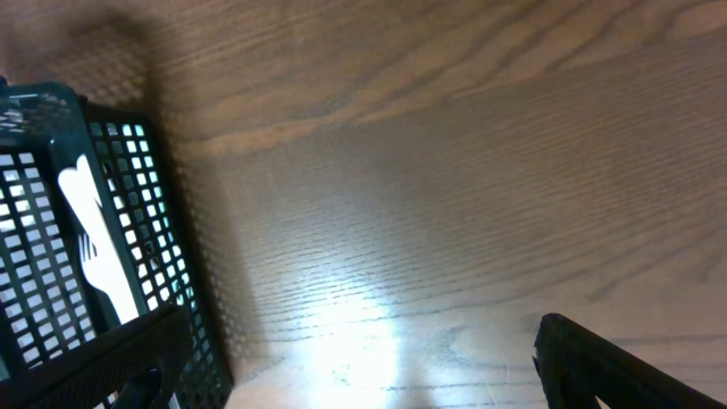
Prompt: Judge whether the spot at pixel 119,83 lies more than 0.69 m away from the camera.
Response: No.

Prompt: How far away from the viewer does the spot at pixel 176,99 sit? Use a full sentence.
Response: The estimated depth of the spot at pixel 176,99 from the camera is 0.299 m.

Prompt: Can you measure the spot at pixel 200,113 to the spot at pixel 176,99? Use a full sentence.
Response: The estimated distance from the spot at pixel 176,99 to the spot at pixel 200,113 is 0.023 m.

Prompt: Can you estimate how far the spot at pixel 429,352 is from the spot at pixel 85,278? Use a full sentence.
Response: Going straight from the spot at pixel 85,278 to the spot at pixel 429,352 covers 0.311 m.

